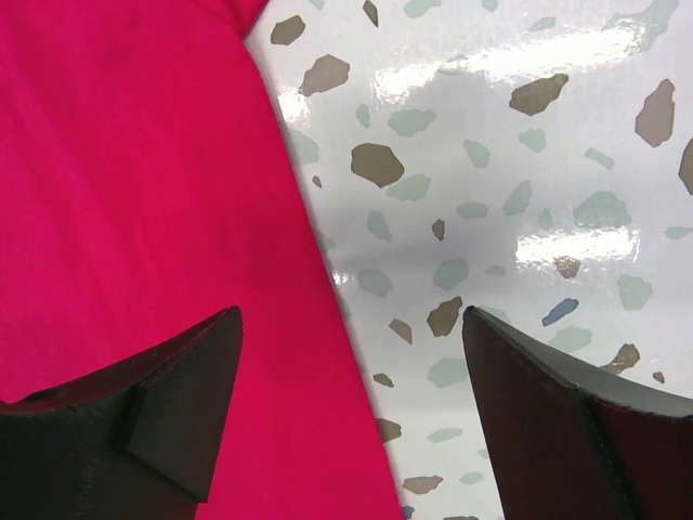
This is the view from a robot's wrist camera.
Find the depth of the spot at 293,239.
Depth: 18.1 cm.
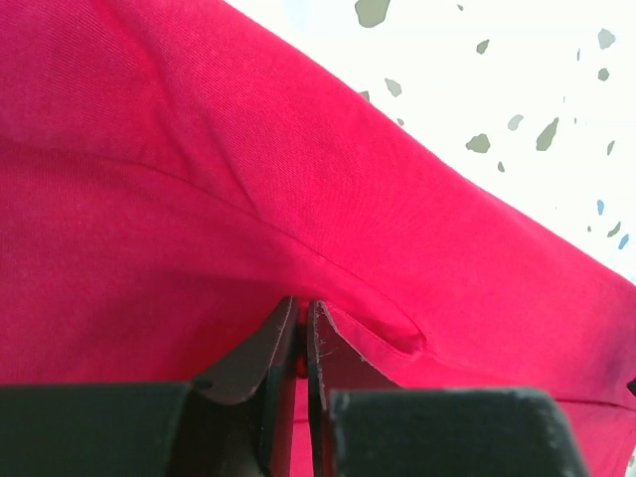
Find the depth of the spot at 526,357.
Depth: 27.0 cm.
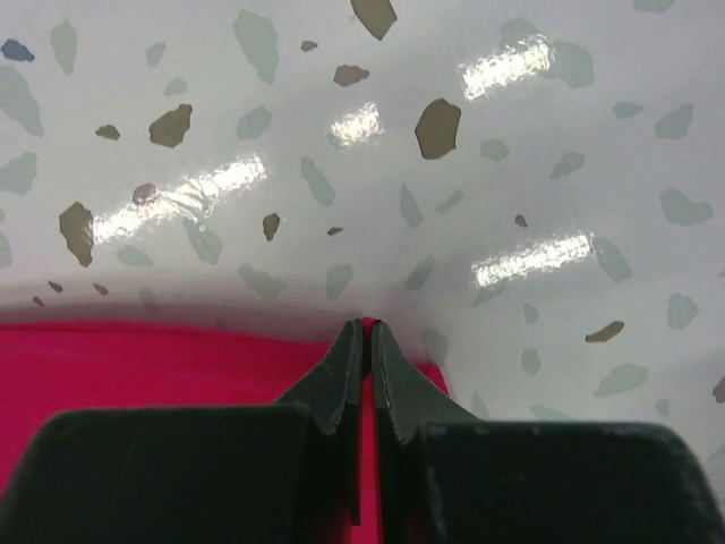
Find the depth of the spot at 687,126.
Depth: 13.8 cm.
